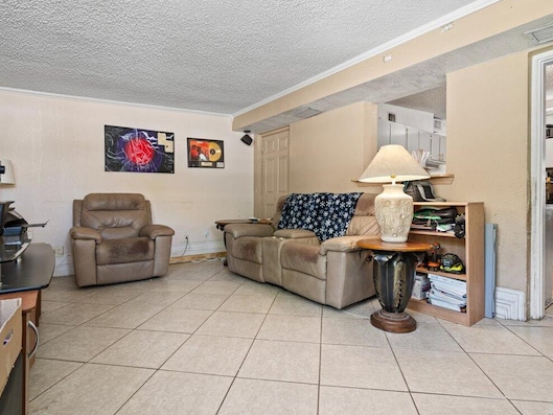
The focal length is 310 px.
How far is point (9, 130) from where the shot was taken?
12.2 ft

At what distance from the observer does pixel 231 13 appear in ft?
7.41

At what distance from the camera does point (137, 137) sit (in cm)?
438

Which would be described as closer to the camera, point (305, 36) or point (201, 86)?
point (305, 36)

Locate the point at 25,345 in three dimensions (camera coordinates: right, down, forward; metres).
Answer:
(-0.77, 0.42, 0.98)

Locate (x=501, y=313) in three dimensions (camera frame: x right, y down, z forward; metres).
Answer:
(1.74, 0.82, 2.40)

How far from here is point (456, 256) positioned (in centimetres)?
246

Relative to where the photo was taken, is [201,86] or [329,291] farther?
[201,86]

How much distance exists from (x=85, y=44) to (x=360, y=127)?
274 centimetres

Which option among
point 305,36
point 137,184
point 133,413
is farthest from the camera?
point 137,184

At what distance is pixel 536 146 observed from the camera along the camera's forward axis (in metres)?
2.26

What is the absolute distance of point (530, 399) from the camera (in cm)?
142

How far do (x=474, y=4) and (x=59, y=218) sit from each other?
4694mm

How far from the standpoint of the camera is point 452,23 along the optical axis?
7.36 ft

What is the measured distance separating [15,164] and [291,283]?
3508 mm

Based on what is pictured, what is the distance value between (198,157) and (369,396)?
13.5 feet

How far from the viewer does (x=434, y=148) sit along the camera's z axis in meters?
4.71

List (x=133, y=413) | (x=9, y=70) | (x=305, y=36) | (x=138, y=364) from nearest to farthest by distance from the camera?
(x=133, y=413) < (x=138, y=364) < (x=305, y=36) < (x=9, y=70)

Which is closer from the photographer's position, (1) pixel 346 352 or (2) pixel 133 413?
(2) pixel 133 413

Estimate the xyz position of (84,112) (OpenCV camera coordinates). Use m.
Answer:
(-2.47, -1.22, 4.09)

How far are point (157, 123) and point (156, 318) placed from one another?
9.85 ft

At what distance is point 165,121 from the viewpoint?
458 cm

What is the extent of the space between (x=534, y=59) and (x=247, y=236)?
2972 millimetres
